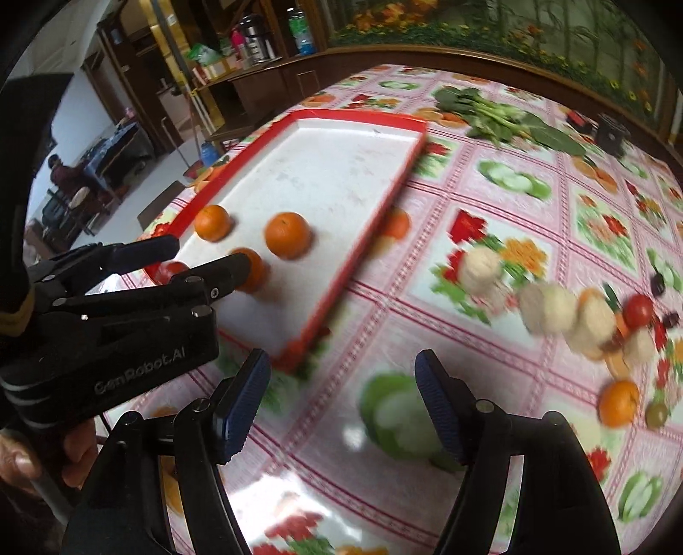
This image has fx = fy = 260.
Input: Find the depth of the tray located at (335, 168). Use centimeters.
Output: about 26.4 cm
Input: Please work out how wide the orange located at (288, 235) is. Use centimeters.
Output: about 3.5 cm
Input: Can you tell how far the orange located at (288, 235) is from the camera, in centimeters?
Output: about 18.8 cm
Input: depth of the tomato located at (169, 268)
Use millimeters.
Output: about 201 mm
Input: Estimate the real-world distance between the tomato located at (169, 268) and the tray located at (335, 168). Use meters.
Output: about 0.196 m
